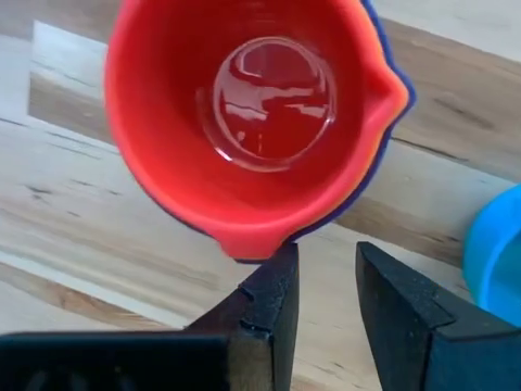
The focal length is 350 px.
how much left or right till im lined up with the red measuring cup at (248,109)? 3.1 cm to the left
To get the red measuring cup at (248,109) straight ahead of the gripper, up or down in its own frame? up
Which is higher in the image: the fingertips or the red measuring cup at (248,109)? the red measuring cup at (248,109)
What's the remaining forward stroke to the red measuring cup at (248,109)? 5.1 cm
